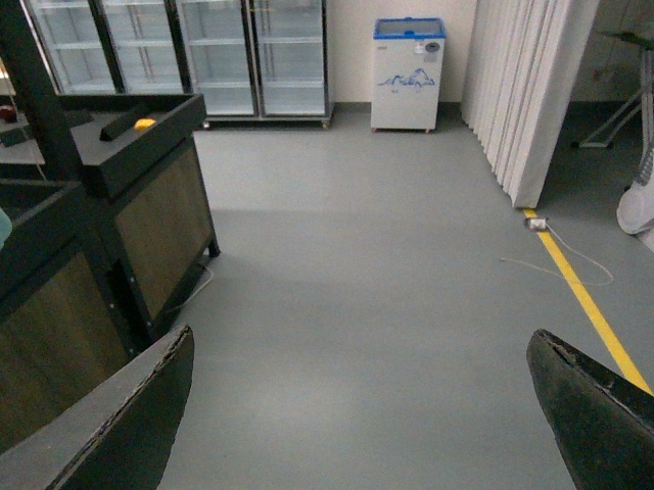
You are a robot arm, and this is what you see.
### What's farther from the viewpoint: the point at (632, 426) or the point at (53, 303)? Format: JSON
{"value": "point at (53, 303)"}

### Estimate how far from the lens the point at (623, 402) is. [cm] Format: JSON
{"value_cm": 7.2}

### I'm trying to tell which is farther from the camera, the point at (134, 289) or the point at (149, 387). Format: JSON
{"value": "point at (134, 289)"}

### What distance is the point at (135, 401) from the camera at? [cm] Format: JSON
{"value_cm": 7.3}

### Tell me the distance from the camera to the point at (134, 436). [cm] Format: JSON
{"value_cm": 7.4}

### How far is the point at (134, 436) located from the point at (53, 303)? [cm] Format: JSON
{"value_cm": 95.6}

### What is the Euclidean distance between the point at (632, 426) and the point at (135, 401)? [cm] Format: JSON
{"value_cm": 8.8}

